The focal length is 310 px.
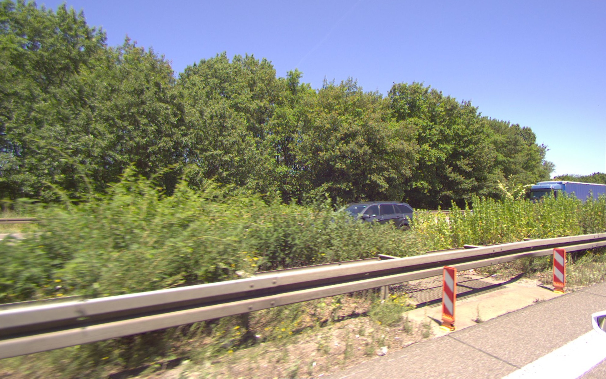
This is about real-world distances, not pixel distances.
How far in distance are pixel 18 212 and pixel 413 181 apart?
47.3 m

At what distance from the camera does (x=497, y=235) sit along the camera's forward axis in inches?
263

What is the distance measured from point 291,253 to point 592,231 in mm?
7217

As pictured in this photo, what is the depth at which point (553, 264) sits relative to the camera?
518cm

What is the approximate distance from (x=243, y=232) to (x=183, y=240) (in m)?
1.40

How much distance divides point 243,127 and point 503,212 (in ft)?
84.3

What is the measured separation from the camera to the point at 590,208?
7815 millimetres

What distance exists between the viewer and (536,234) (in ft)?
22.0

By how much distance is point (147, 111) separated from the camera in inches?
872

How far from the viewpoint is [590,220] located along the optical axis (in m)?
7.65

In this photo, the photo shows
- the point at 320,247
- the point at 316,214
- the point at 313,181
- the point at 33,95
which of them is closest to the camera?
the point at 320,247

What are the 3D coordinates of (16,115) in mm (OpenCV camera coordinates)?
(-21188, -5357, 22802)

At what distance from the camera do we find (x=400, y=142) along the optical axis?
133 feet

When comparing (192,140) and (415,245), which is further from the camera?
(192,140)

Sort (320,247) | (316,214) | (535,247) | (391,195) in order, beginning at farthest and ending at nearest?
(391,195)
(535,247)
(316,214)
(320,247)

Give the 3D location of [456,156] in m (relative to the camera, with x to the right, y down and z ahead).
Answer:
(25.51, -5.68, 52.30)

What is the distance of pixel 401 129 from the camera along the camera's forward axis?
41853mm

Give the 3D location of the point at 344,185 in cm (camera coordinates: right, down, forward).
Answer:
(491, -77, 3921)

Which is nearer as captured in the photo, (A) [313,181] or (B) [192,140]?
(B) [192,140]

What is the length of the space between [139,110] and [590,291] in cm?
2854

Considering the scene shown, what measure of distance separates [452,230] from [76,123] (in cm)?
2480

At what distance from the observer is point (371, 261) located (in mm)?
3520

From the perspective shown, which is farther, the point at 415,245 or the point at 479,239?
the point at 479,239
